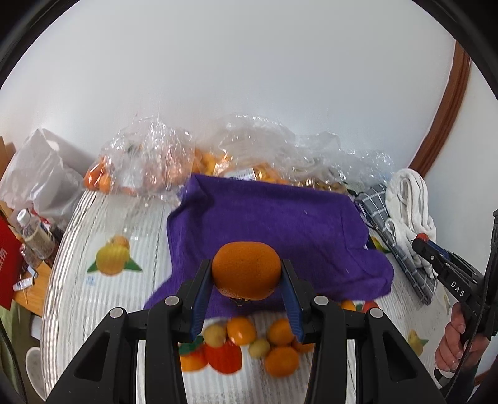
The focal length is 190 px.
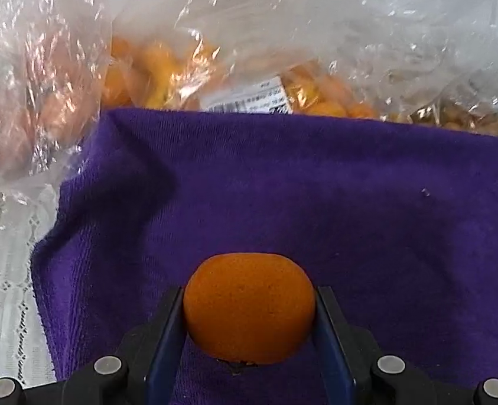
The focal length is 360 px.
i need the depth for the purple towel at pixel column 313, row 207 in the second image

roughly 218 millimetres

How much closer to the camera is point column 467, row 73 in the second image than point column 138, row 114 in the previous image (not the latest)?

75 millimetres

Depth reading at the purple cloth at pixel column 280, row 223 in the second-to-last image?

roughly 323 millimetres

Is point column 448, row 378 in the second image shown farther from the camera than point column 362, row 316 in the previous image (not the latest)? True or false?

true

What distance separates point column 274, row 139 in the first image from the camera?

roughly 348 millimetres

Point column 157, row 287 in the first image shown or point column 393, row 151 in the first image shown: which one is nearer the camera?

point column 157, row 287 in the first image shown

